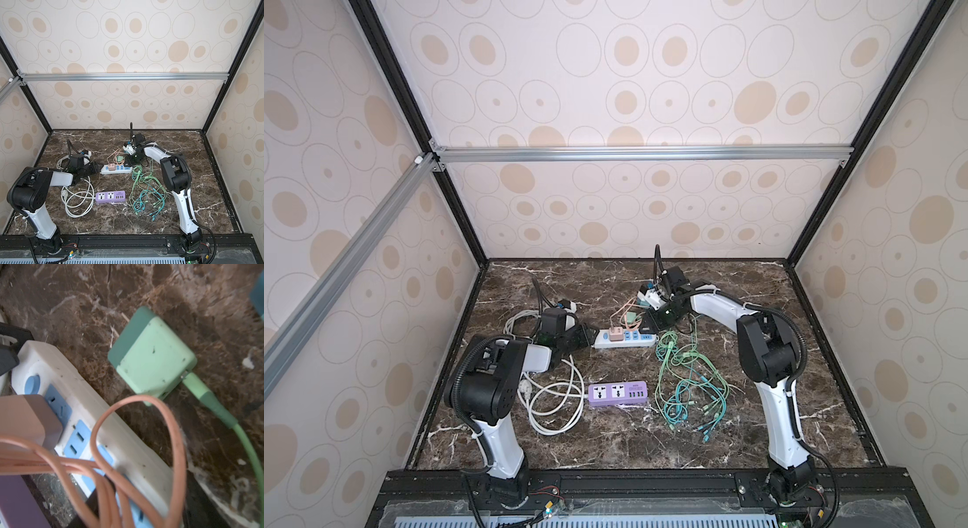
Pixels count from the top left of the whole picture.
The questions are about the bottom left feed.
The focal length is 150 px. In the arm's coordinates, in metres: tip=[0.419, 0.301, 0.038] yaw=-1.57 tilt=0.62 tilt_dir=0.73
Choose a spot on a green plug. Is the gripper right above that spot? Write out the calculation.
Green plug: at (154, 360)
Where the gripper would land: (146, 479)
Offset right in the image: about 0.007 m
Offset up in the image: about 0.069 m
Image right, in the arm's axes = (cos(yaw), sin(yaw)) = (cos(-1.57), sin(-1.57)) = (0.001, -1.000)
Image up, in the arm's axes = (-sin(yaw), cos(yaw)) = (1.000, 0.001)
Move = offset right * image right + offset up * image up = 0.007 * (0.001, -1.000) + 0.069 * (1.000, 0.001) = (0.069, -0.007) m
New position = tip + move = (0.419, 0.301) + (0.069, -0.007) = (0.488, 0.294) m
Distance to move = sqrt(0.069^2 + (-0.007)^2) = 0.069 m
Lined up (within 0.02 m)? 0.069 >= 0.02, so no
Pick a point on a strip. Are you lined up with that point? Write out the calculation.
Strip: at (78, 385)
Where the gripper would land: (146, 479)
Offset right in the image: about -0.066 m
Offset up in the image: about 0.057 m
Image right, in the arm's axes = (cos(yaw), sin(yaw)) = (cos(-1.57), sin(-1.57)) = (0.001, -1.000)
Image up, in the arm's axes = (-sin(yaw), cos(yaw)) = (1.000, 0.001)
Move = offset right * image right + offset up * image up = -0.066 * (0.001, -1.000) + 0.057 * (1.000, 0.001) = (0.057, 0.066) m
New position = tip + move = (0.419, 0.301) + (0.057, 0.066) = (0.476, 0.367) m
Distance to move = sqrt(0.057^2 + 0.066^2) = 0.087 m
Lined up (within 0.02 m)? 0.087 >= 0.02, so no
